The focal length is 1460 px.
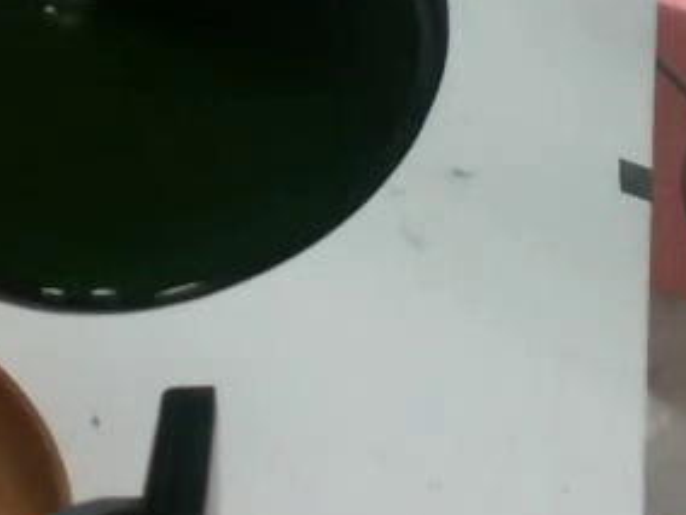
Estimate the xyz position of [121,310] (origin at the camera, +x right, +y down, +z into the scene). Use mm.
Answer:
(-37, 9, 244)

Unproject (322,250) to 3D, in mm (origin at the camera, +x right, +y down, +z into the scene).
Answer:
(-7, -2, 507)

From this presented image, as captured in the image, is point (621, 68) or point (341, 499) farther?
point (621, 68)

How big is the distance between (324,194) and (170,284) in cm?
3.0

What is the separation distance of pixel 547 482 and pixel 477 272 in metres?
0.081

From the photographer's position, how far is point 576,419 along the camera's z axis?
497mm

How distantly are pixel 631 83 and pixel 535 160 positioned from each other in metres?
0.072

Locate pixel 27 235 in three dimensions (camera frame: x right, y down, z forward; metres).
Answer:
(-0.052, -0.004, 0.239)

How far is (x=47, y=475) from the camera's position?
1.327ft

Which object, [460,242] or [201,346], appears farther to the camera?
[460,242]

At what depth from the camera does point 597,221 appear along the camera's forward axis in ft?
1.819

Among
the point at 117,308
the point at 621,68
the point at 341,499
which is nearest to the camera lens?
the point at 117,308

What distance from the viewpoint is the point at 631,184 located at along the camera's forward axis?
573 mm

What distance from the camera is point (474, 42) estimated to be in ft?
1.949

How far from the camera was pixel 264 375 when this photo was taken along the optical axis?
0.470 metres

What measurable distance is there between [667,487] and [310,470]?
81.4 cm

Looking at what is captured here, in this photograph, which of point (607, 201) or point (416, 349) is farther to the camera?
point (607, 201)

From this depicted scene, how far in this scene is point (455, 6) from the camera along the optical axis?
604mm

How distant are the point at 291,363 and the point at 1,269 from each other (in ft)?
0.821

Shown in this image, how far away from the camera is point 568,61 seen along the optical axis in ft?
1.978

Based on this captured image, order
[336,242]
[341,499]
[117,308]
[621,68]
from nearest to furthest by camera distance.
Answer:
[117,308], [341,499], [336,242], [621,68]

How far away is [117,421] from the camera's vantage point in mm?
445

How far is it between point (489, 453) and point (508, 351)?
0.137 feet
